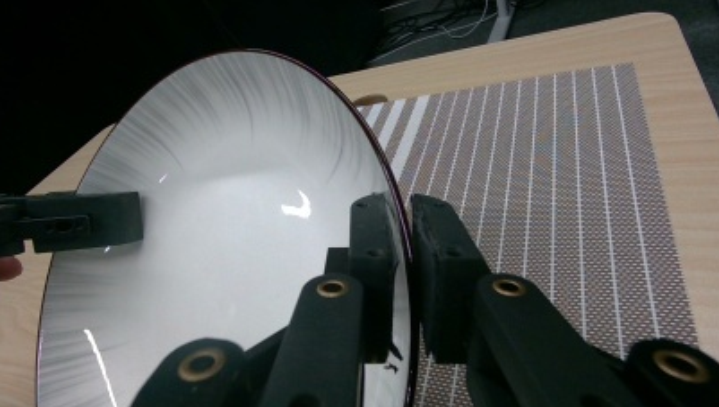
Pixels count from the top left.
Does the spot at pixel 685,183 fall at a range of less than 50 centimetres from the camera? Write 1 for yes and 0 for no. 1
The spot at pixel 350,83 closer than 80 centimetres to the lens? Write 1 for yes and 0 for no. 1
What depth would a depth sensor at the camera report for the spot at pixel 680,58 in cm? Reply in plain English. 26.3 centimetres, roughly.
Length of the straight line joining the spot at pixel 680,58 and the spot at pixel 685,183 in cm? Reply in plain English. About 12.5 centimetres apart.
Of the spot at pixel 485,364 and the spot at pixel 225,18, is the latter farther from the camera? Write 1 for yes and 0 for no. 1
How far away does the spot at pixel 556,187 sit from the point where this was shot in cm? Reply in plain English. Looks like 22.4 centimetres.
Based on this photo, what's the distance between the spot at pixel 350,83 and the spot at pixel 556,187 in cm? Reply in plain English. Approximately 27.1 centimetres.
